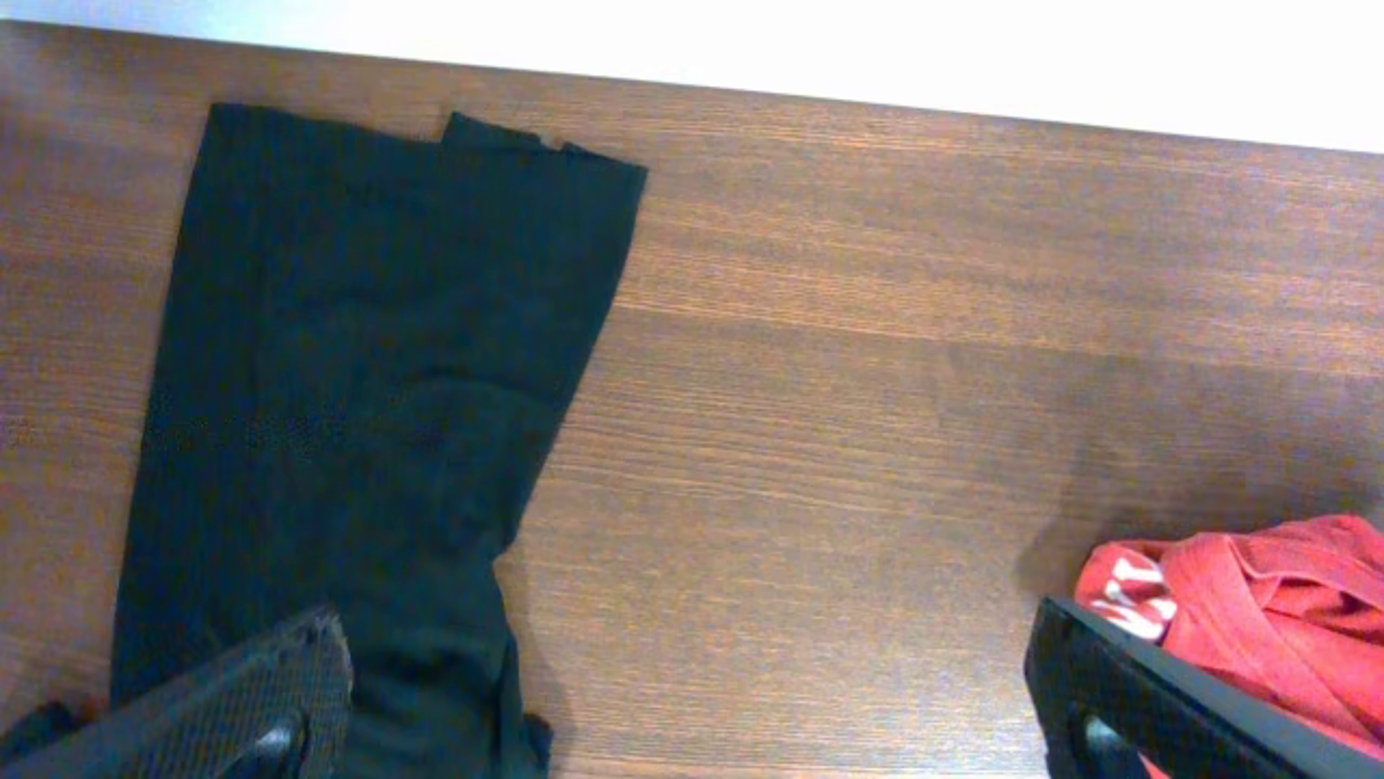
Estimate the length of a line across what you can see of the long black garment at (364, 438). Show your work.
True size ~ 22.2 cm
Edge pixels: (151, 403), (539, 468)
Size in the image = sqrt((539 - 151)**2 + (468 - 403)**2) = 393 px
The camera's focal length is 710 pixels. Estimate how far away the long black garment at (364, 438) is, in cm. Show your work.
Distance from the camera = focal length * true size / size in the image = 710 * 22.2 / 393 = 40.1 cm
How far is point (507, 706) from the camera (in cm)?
36.3
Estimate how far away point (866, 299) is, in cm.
42.0
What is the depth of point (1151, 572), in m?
0.349
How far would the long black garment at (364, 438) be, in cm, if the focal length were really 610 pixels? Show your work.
Distance from the camera = focal length * true size / size in the image = 610 * 22.2 / 393 = 34.5 cm
